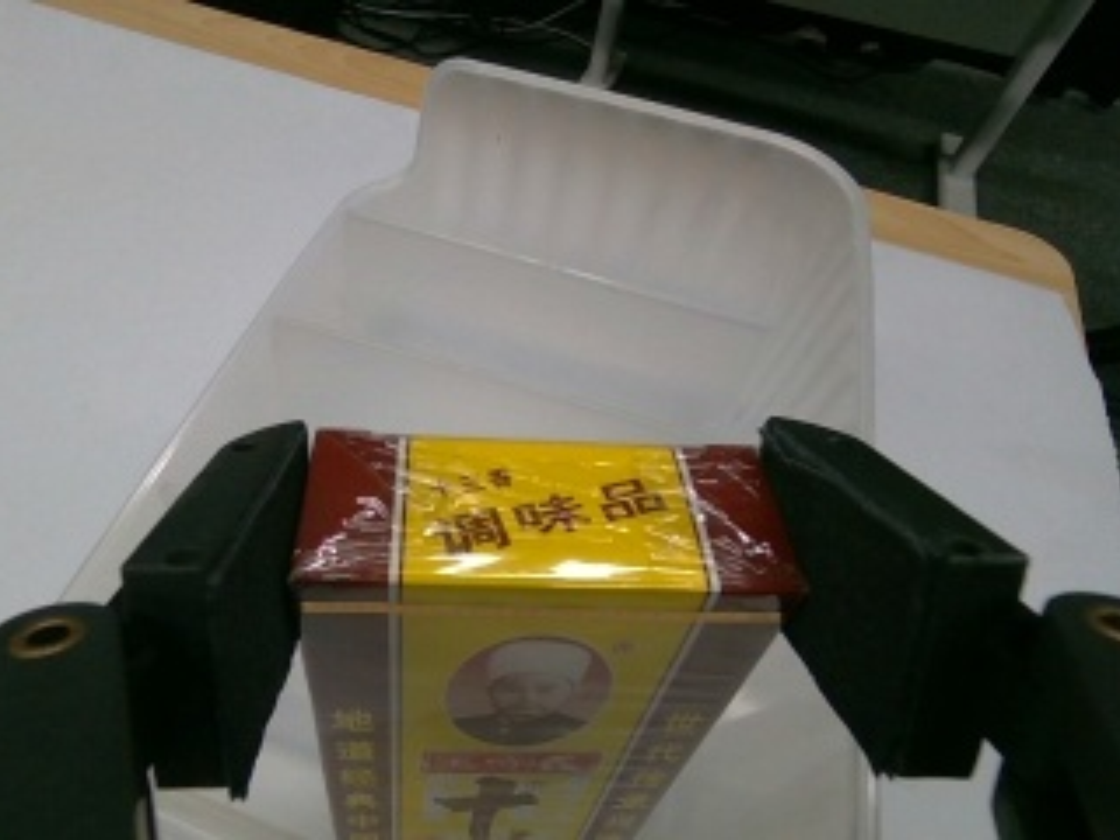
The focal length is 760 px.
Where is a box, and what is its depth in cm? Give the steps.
Position in the image: (547, 586)
Opposite edges: (306, 635), (771, 635)
Apparent size = 771 − 306 = 465 px
True size ≈ 4.9 cm
Depth = focal length × true size / apparent size = 760 × 4.9 / 465 = 8.0 cm
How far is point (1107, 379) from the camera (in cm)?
122.7
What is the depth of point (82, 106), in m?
0.348
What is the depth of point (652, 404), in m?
0.244
